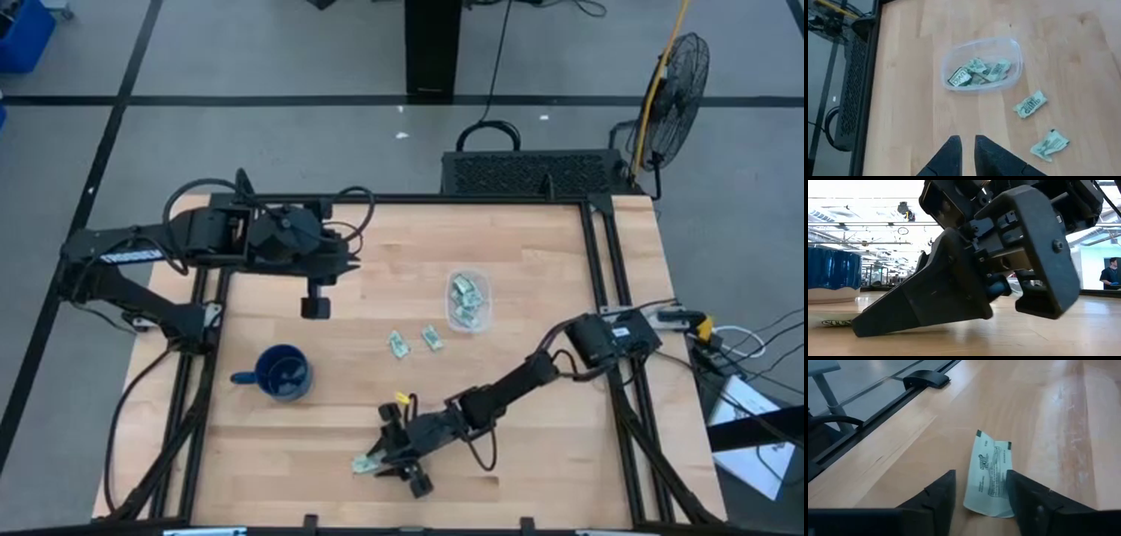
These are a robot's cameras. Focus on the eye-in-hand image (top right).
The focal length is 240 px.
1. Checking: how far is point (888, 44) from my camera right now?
The camera is 60.2 cm from point (888, 44).
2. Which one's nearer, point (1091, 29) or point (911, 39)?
Looks like point (1091, 29).
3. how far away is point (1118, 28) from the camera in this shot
I'd estimate 44.1 cm.
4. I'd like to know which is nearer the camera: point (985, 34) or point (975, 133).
Point (975, 133).
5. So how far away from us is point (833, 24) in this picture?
It's about 158.6 cm away.
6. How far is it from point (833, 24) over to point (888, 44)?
Best guess: 125.6 cm.
